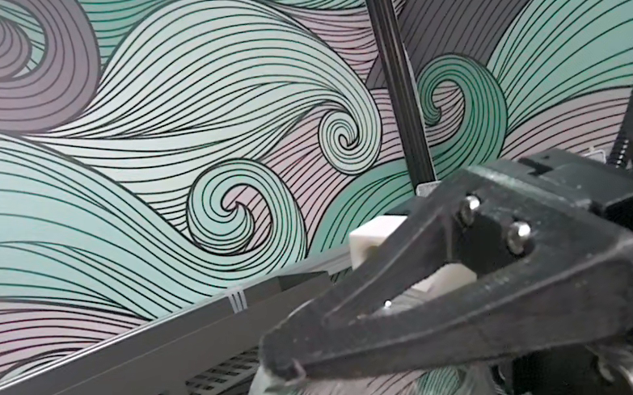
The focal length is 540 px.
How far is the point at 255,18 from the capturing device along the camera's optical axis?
77.5 centimetres

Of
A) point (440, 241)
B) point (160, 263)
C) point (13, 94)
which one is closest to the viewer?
point (440, 241)

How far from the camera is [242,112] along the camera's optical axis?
29.16 inches

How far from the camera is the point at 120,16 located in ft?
2.216

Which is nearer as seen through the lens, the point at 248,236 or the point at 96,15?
the point at 96,15

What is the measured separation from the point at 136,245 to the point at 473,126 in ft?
1.612

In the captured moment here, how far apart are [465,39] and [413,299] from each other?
71.9cm

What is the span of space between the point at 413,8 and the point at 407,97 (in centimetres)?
12.4

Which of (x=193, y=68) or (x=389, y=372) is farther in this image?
(x=193, y=68)

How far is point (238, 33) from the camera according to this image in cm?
75.5

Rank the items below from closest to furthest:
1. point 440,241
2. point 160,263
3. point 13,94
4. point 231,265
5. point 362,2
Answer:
point 440,241, point 13,94, point 160,263, point 231,265, point 362,2

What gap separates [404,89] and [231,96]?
290 millimetres

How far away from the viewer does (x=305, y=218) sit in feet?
2.522

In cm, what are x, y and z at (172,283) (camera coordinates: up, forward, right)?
(-9.8, 65.4, -16.3)

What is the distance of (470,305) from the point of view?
0.104 m

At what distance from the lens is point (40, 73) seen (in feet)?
2.024

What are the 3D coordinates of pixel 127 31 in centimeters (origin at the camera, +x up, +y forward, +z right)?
(17.1, 67.5, -20.9)

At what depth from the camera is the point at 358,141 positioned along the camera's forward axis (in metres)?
0.841

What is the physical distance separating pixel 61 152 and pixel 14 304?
152 millimetres

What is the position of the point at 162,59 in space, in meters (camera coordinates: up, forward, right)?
(0.148, 0.694, -0.176)

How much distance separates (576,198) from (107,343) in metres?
0.552

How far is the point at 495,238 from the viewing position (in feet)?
0.423

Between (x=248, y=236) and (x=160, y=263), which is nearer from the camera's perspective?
(x=160, y=263)
